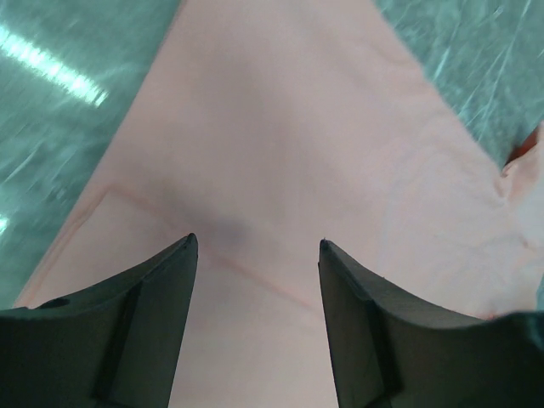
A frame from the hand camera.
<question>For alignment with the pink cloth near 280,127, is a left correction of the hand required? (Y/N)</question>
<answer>N</answer>
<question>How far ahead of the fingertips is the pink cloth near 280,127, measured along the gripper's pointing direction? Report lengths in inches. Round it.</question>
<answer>Around 4 inches</answer>
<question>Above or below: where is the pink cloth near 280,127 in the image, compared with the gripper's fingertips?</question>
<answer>Above</answer>
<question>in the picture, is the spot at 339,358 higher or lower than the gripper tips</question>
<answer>Lower</answer>
